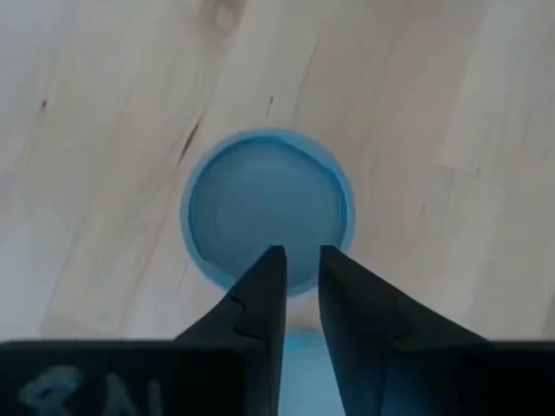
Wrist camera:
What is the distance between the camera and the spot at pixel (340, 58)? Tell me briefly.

Looks like 23.2 centimeters.

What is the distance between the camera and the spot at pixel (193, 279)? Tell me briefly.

Looks like 21.8 centimeters.

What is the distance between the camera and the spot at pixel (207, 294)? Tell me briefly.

Looks like 21.9 centimeters.

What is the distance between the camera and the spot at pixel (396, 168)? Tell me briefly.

Looks like 23.0 centimeters.

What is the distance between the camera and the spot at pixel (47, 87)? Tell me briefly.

Looks like 21.9 centimeters.

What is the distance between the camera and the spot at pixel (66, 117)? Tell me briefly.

Looks like 21.9 centimeters.

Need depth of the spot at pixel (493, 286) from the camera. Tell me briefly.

22.9 centimeters.

